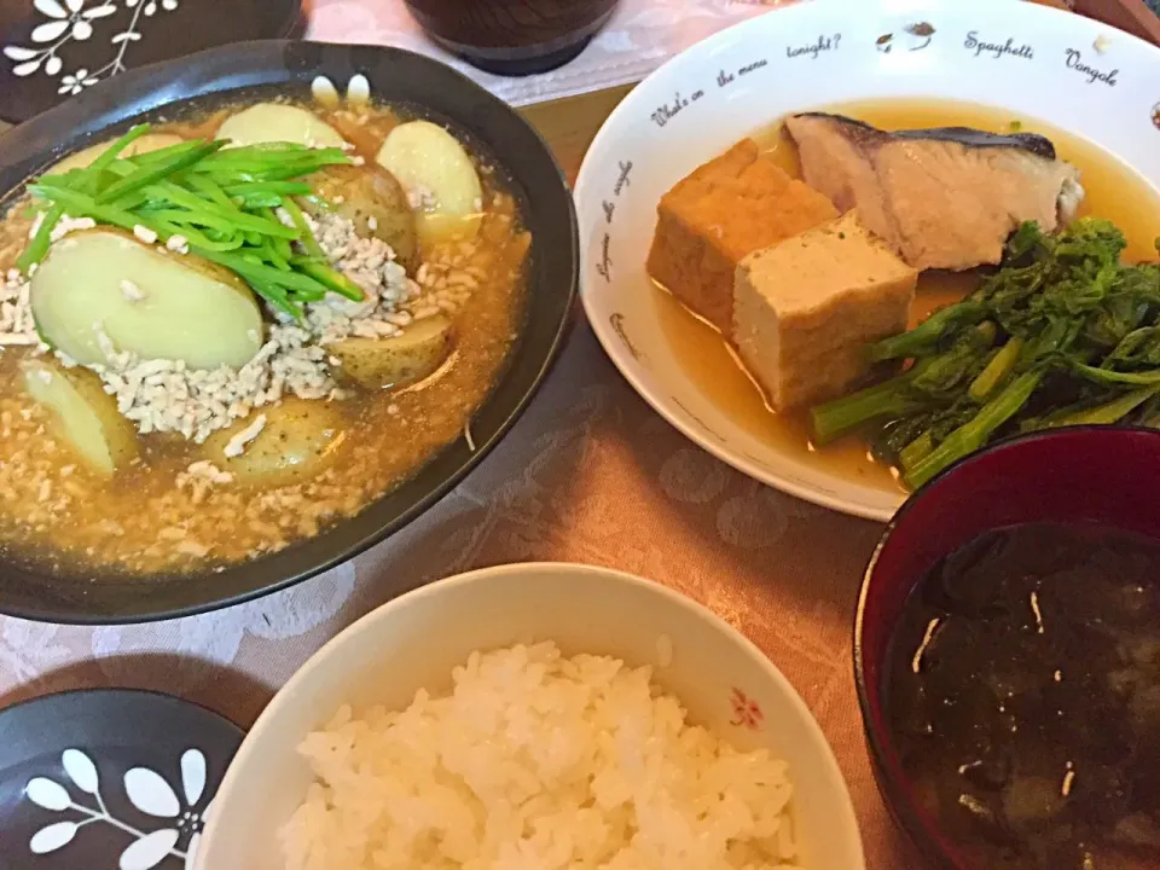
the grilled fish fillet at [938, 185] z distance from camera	18.3 in.
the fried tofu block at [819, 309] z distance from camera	15.7 in.
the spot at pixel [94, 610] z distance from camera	13.9 in.
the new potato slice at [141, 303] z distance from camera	14.9 in.
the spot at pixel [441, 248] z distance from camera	17.0 in.
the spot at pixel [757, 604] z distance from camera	14.9 in.
